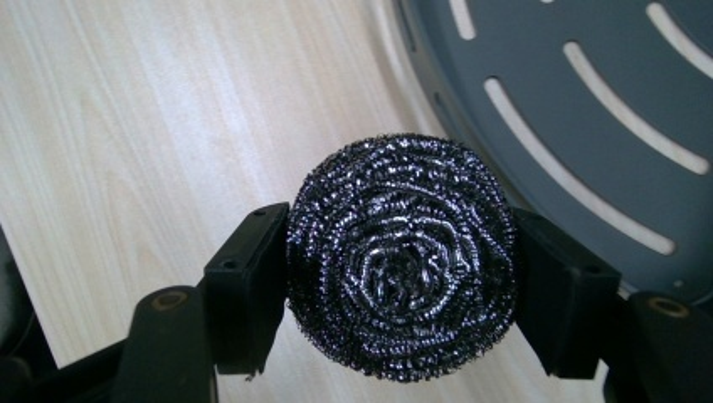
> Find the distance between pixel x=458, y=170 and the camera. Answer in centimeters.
6.7
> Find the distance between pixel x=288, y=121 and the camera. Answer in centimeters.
18.2
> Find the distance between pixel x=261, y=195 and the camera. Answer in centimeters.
18.5
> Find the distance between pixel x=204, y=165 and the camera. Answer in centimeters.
18.6
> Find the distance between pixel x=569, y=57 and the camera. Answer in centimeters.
16.9
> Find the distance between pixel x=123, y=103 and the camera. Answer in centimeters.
18.9
